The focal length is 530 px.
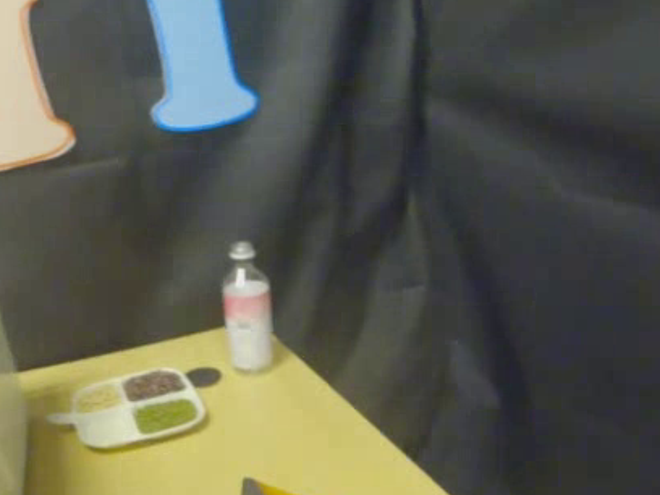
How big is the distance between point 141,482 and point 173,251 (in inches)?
15.24

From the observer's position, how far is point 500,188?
0.77 m

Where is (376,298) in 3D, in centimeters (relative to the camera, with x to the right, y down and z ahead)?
(8.6, 9.9, 92.9)

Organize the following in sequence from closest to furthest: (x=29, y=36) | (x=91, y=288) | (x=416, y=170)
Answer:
(x=29, y=36)
(x=91, y=288)
(x=416, y=170)

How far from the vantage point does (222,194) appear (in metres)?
0.74

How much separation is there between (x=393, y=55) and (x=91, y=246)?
0.60 metres

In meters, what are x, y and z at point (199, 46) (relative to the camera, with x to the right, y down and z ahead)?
(-0.157, -0.322, 0.668)

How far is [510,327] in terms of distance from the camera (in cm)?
79.7

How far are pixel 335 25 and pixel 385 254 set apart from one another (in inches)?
17.04

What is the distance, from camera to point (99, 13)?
587 millimetres

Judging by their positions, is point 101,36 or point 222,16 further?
point 222,16

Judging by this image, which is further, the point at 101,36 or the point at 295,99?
the point at 295,99

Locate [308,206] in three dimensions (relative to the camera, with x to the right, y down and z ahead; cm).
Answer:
(-3.2, -7.1, 80.8)

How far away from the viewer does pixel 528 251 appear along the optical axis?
0.75 metres

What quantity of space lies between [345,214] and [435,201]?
16.8 centimetres

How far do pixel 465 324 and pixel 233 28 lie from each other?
25.26 inches

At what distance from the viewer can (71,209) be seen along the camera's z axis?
0.63 meters

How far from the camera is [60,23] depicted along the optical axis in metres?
0.56

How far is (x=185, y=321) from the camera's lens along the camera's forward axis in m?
0.75

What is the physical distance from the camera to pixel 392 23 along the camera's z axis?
2.653 feet

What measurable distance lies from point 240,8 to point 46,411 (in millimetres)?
695

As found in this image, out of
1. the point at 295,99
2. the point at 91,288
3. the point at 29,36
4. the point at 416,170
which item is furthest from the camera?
the point at 416,170

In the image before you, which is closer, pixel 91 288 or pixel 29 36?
pixel 29 36
